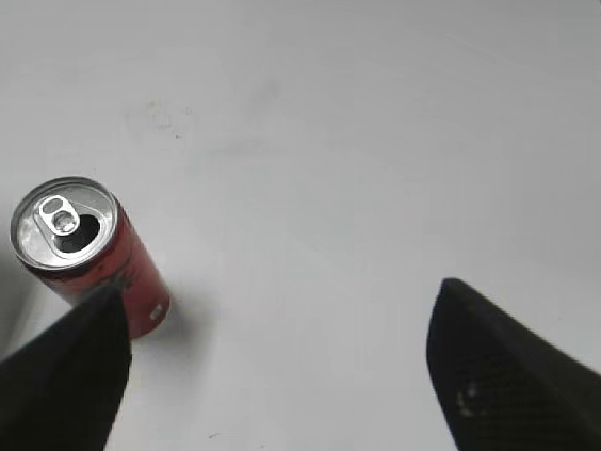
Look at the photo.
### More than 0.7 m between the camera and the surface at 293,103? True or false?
False

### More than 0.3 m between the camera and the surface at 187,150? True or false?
True

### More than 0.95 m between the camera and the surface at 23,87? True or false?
False

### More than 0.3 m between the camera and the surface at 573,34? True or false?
True

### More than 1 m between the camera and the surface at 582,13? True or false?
False

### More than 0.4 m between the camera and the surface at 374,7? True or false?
True

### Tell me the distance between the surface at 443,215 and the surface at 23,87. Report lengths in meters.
~0.385 m

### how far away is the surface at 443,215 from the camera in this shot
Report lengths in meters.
~0.419 m

